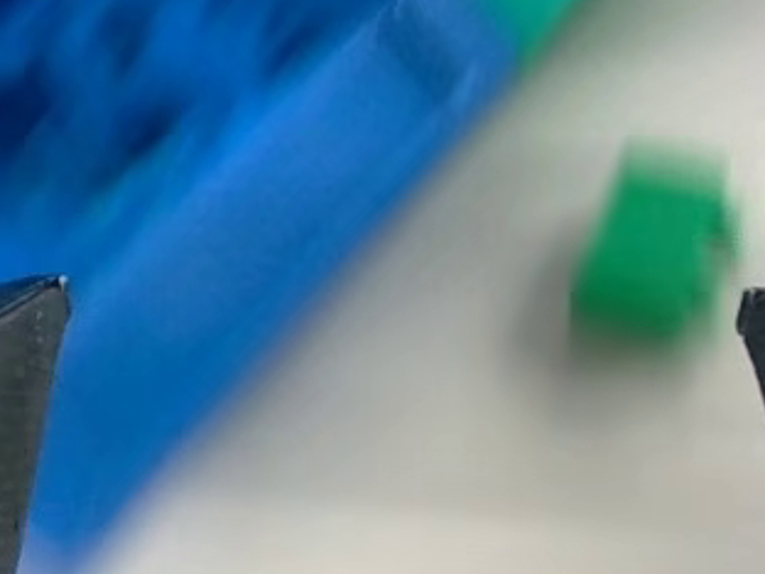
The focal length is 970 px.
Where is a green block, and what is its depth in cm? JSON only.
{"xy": [658, 244], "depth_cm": 16.8}
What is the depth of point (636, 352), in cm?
16.3
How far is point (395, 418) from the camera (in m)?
0.165
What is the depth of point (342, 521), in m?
0.155
